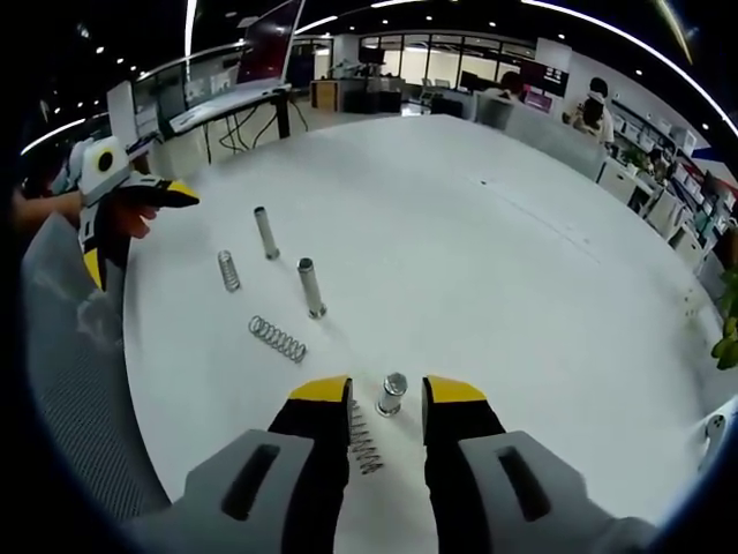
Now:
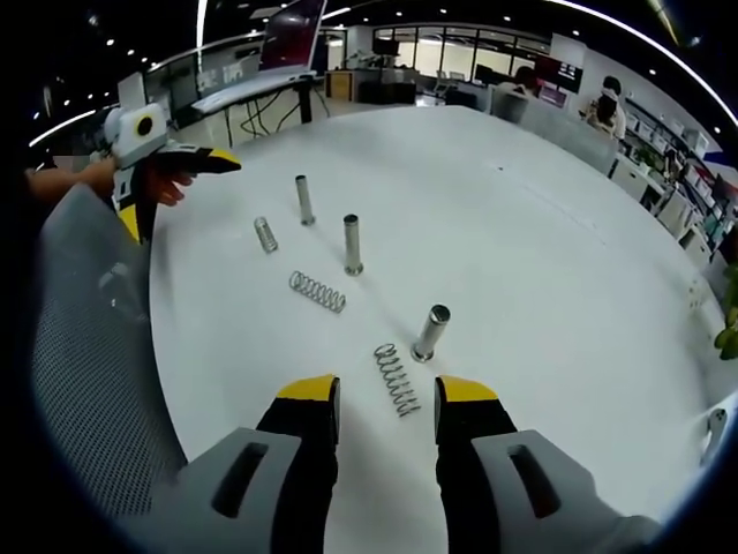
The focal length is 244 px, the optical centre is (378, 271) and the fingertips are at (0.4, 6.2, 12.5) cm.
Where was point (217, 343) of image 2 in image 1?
[183, 387]
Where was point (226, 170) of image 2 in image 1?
[185, 204]
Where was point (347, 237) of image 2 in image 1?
[304, 283]
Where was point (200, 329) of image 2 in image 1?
[166, 371]
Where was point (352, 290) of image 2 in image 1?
[315, 334]
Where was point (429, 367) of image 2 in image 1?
[396, 421]
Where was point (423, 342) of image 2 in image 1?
[386, 399]
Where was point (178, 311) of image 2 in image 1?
[144, 350]
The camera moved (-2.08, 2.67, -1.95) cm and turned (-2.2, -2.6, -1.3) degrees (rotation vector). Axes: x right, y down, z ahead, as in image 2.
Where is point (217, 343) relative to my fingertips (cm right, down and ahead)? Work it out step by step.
Match in image 1: (183, 387)
Lens distortion: too large to triangulate
Depth ≈ 16.4 cm
Right of the camera ≈ -13.3 cm
Down from the camera ≈ 6.0 cm
Offset = (right, down, depth) − fingertips = (-13.3, 6.0, 16.4) − (0.4, 6.2, 12.5) = (-13.7, -0.2, 3.9) cm
Between the fingers? no
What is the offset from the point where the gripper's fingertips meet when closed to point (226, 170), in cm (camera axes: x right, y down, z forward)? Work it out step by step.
Match in image 1: (185, 204)
Lens distortion: too large to triangulate
Depth ≈ 21.9 cm
Right of the camera ≈ -17.1 cm
Down from the camera ≈ -11.3 cm
Offset = (right, down, depth) − fingertips = (-17.1, -11.3, 21.9) − (0.4, 6.2, 12.5) = (-17.5, -17.5, 9.4) cm
Between the fingers? no
